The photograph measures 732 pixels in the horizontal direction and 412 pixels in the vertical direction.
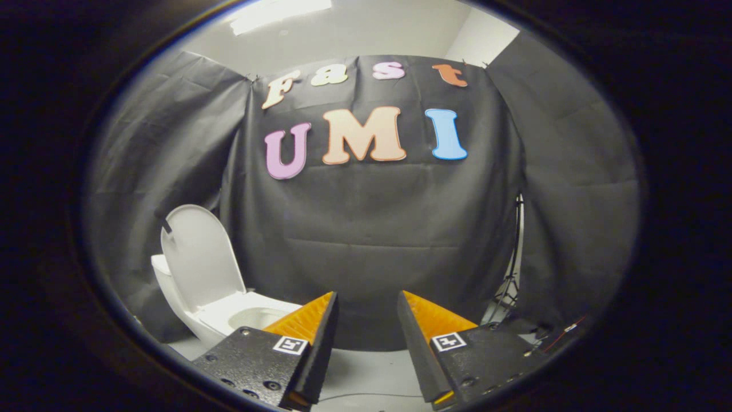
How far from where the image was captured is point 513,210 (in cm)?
71.2

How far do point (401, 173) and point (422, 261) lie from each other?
43.4 cm

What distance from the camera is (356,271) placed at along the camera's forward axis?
0.762 meters

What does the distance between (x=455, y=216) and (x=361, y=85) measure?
36.12 inches

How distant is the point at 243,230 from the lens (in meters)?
0.849

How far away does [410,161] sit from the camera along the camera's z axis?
755 mm

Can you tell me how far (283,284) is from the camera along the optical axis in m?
0.811

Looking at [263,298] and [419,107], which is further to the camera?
[419,107]

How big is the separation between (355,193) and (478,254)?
2.092 feet

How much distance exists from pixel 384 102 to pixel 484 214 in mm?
787

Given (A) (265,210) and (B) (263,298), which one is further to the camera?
(A) (265,210)

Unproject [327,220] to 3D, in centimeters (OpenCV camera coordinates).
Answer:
(-18.8, 4.9, 78.7)

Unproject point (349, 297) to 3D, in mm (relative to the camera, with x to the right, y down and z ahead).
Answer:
(-100, 462, 761)

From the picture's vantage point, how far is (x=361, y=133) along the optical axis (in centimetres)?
78.0

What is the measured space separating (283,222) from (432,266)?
2.376 ft

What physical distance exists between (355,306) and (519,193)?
1.029 meters

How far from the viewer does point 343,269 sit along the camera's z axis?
77.0cm

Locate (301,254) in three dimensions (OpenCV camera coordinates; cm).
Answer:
(-32.6, 23.7, 79.8)

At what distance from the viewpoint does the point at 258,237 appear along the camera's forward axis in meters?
0.839

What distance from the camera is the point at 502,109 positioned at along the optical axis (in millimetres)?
696
